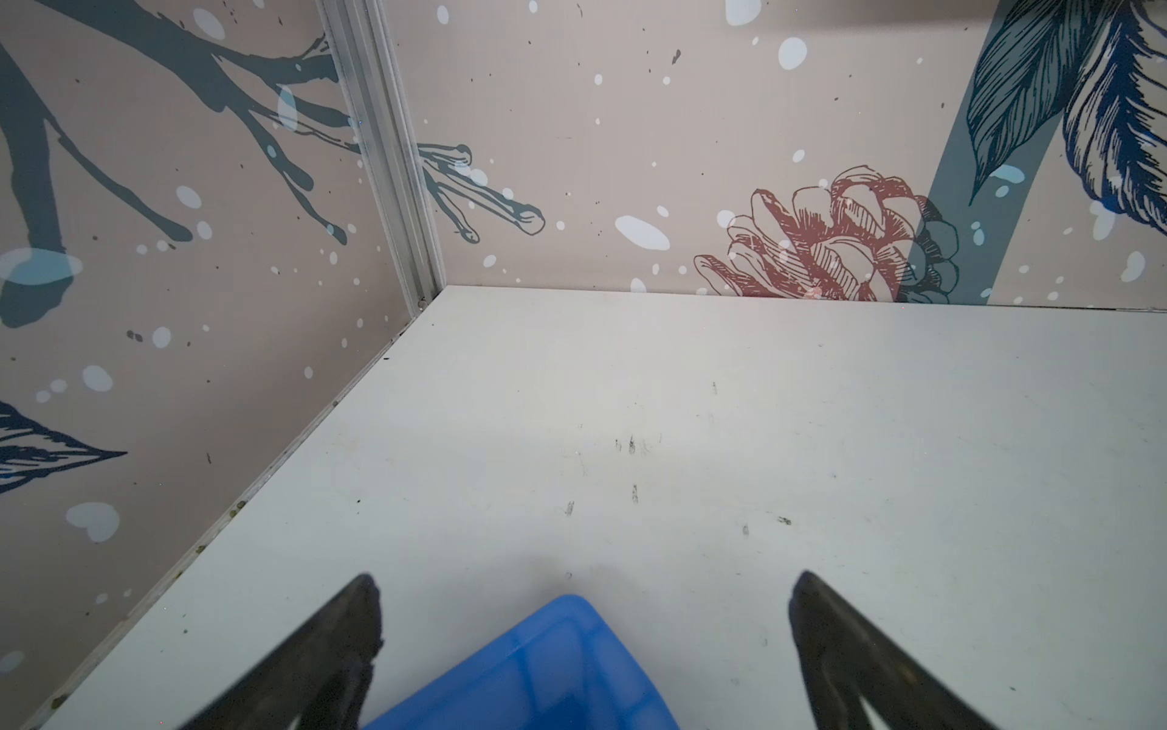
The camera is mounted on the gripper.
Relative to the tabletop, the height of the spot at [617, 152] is 125 millimetres.
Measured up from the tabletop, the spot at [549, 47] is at 212 millimetres.
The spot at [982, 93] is 164 millimetres above the tabletop.
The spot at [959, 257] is 27 millimetres above the tabletop.
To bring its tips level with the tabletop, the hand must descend 111 millimetres.
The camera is 206 millimetres above the tabletop.
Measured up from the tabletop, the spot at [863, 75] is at 181 millimetres.
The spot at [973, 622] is 0 millimetres above the tabletop.
